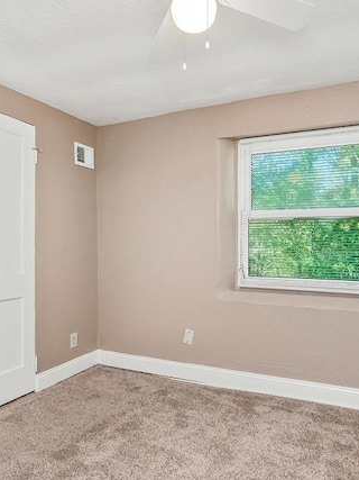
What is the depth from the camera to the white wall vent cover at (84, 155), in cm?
337.5
